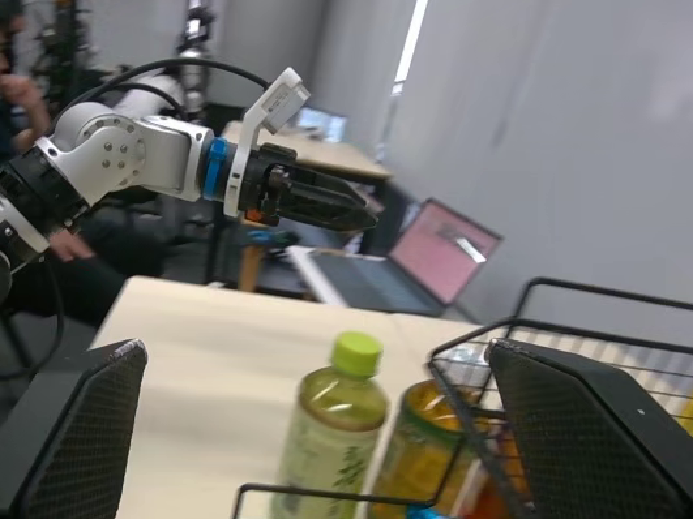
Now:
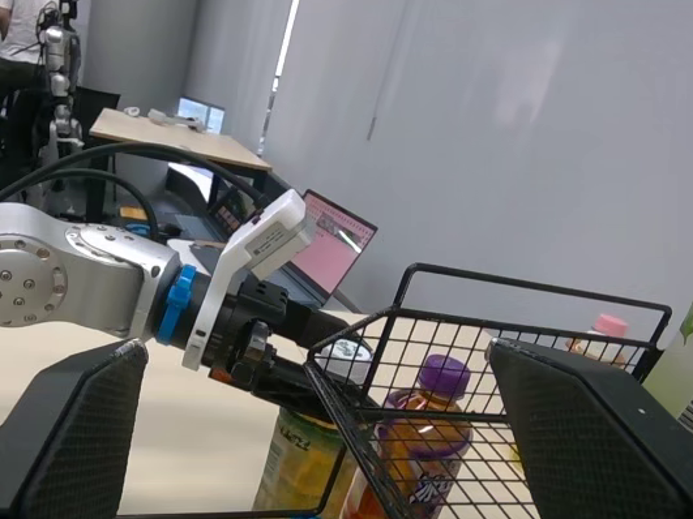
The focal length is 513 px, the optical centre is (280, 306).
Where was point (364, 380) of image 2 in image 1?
[482, 384]
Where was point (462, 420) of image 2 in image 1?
hidden
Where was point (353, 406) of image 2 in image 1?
[470, 406]
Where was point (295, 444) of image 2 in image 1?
[413, 440]
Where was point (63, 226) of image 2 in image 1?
moved
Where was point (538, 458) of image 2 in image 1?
on the gripper
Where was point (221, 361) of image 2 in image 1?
moved
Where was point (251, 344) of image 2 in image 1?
moved
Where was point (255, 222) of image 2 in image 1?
moved
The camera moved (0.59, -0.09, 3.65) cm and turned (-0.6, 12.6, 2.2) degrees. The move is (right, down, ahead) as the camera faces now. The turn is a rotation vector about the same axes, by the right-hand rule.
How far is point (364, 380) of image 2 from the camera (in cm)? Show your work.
Same point in image 1: (482, 384)
Lens distortion: small
Corrected for the turn = (482, 384) rotated by (0.6, -12.6, -2.2) degrees = (363, 369)
Shift in y = 369 − 380 = -11 px
Pixels from centre = 369 − 306 = 63 px
Depth = (focal length × move down − pixels from centre × move ahead) / shift = (513 × (-0.09) − 63 × 3.65) / (-11) = (-46.17 − 229.95) / (-11) = -276.12 / (-11) = 25.1 cm
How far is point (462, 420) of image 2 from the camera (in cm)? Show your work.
Same point in image 1: hidden, so can't triangulate
Depth ≈ 26.6 cm
